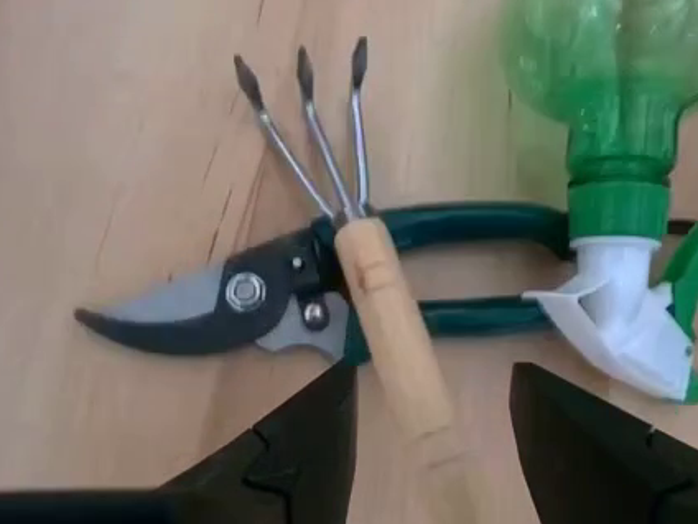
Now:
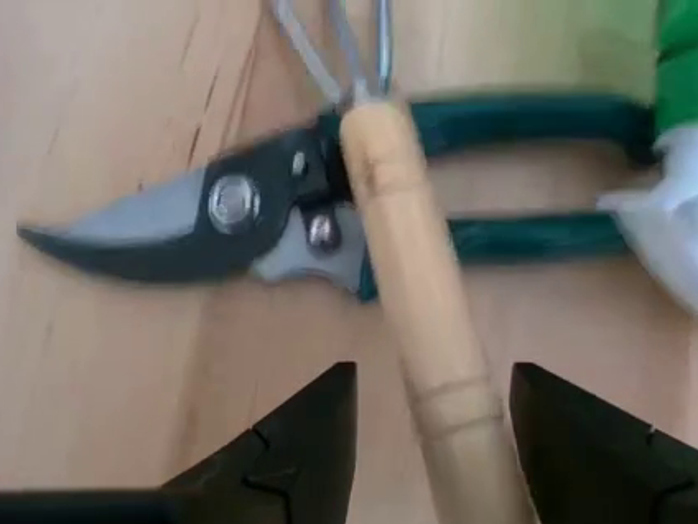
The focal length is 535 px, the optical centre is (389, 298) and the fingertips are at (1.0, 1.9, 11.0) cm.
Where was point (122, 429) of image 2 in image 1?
[151, 473]
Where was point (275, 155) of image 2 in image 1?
[277, 253]
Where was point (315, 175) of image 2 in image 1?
[309, 269]
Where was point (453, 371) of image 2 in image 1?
[432, 420]
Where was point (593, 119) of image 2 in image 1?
[524, 223]
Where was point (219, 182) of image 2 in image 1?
[237, 275]
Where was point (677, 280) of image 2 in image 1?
[587, 351]
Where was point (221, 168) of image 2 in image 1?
[235, 263]
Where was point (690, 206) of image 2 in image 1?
[592, 297]
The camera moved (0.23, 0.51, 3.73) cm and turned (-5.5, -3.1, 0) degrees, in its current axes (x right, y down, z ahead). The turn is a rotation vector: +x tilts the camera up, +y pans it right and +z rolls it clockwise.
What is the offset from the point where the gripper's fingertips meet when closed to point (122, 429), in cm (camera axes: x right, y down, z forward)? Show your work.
Same point in image 1: (151, 473)
Lens distortion: small
With the camera's turn undone = (151, 473) rotated by (5.5, 3.1, 0) degrees = (190, 415)
Shift in x = 190 - 122 = 68 px
Pixels from centre = 190 - 389 = -199 px
Depth = (focal length · move right - pixels from centre · move ahead) / shift = (535 · 0.23 - (-199) · 3.73) / 68 = (123.05 - (-742.27)) / 68 = 865.32 / 68 = 12.7 cm
Right of the camera = (x - centre x) · depth / focal length = (122 - 389) · 12.7 / 535 = -6.3 cm
Down from the camera = (y - centre y) · depth / focal length = (429 - 298) · 12.7 / 535 = 3.1 cm
Offset = (right, down, depth) - fingertips = (-6.3, 3.1, 12.7) - (1.0, 1.9, 11.0) = (-7.3, 1.2, 1.7) cm
Would the fingertips close on that exact spot? no
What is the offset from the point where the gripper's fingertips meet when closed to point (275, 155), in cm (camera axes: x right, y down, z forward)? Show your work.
Same point in image 1: (277, 253)
Lens distortion: small
With the camera's turn undone = (277, 253) rotated by (5.5, 3.1, 0) degrees = (306, 201)
Shift in y = 201 - 155 = 46 px
Pixels from centre = 201 - 298 = -97 px
Depth = (focal length · move down - pixels from centre · move ahead) / shift = (535 · 0.51 - (-97) · 3.73) / 46 = (272.85 - (-361.81)) / 46 = 634.66 / 46 = 13.8 cm
Right of the camera = (x - centre x) · depth / focal length = (275 - 389) · 13.8 / 535 = -2.9 cm
Down from the camera = (y - centre y) · depth / focal length = (155 - 298) · 13.8 / 535 = -3.7 cm
Offset = (right, down, depth) - fingertips = (-2.9, -3.7, 13.8) - (1.0, 1.9, 11.0) = (-3.9, -5.6, 2.8) cm
Would the fingertips close on that exact spot? no
